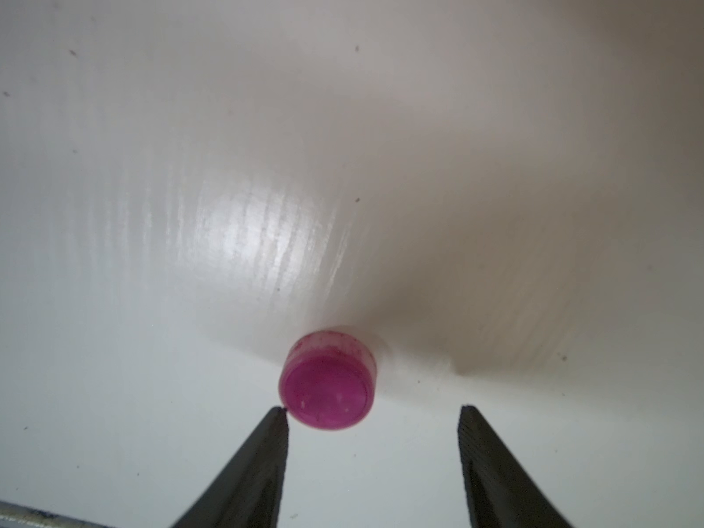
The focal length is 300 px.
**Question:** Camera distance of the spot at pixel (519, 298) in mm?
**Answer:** 96 mm.

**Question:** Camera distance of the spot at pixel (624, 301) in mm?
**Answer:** 95 mm.

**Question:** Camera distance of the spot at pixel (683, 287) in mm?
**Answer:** 92 mm.

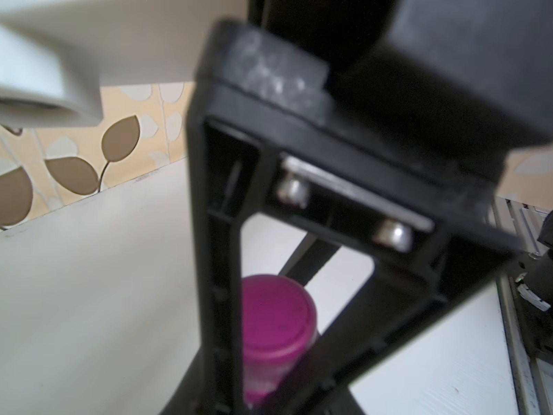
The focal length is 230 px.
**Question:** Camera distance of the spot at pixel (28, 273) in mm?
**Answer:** 310 mm.

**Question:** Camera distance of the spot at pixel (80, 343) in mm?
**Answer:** 244 mm.

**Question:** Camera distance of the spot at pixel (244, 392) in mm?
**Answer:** 72 mm.

